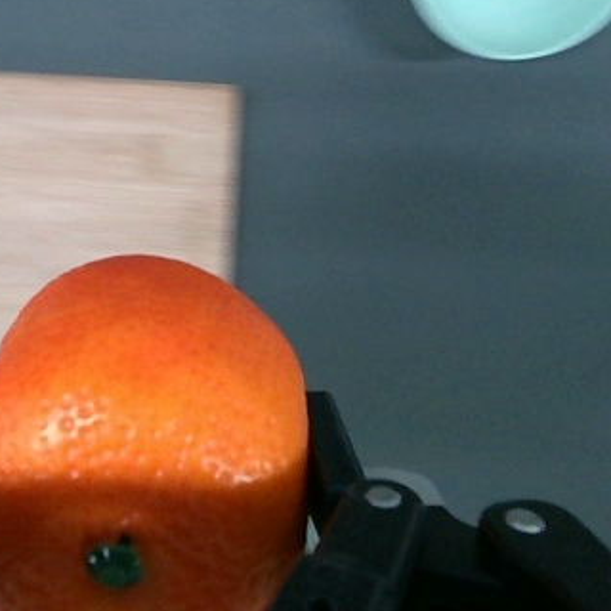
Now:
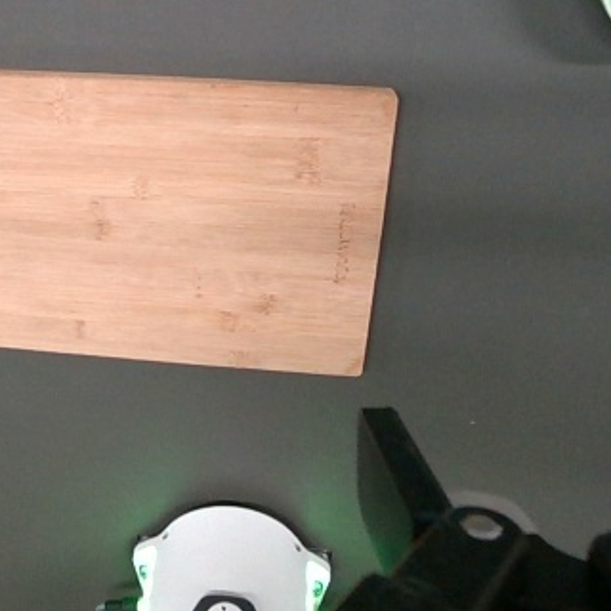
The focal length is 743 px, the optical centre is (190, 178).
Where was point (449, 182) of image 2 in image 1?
[294, 177]
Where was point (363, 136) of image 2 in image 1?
[205, 132]
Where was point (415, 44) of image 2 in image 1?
[252, 40]
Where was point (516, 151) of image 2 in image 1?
[357, 146]
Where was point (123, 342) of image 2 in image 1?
out of view
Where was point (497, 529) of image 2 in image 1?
on the gripper
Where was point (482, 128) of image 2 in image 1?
[322, 124]
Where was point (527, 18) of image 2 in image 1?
[360, 14]
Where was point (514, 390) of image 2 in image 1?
[370, 382]
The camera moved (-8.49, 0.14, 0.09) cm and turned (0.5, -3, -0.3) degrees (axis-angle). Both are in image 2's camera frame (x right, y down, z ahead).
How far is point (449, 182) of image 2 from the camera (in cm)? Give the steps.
In image 1: (294, 177)
Lens distortion: small
Without the rotation = (294, 177) rotated by (-0.5, 3, 0.3) degrees = (334, 184)
Shift in x = 334 - 449 = -115 px
Pixels from centre = 334 - 190 = 144 px
Depth = (focal length * move right - pixels from centre * move ahead) / shift = (743 * (-8.49) - 144 * 0.09) / (-115) = (-6308.07 - 12.96) / (-115) = -6321.03 / (-115) = 55.0 cm
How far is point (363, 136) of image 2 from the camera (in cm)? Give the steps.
In image 1: (205, 132)
Lens distortion: small
Without the rotation = (205, 132) rotated by (-0.5, 3, 0.3) degrees = (244, 139)
Shift in x = 244 - 363 = -119 px
Pixels from centre = 244 - 190 = 54 px
Depth = (focal length * move right - pixels from centre * move ahead) / shift = (743 * (-8.49) - 54 * 0.09) / (-119) = (-6308.07 - 4.86) / (-119) = -6312.93 / (-119) = 53.0 cm
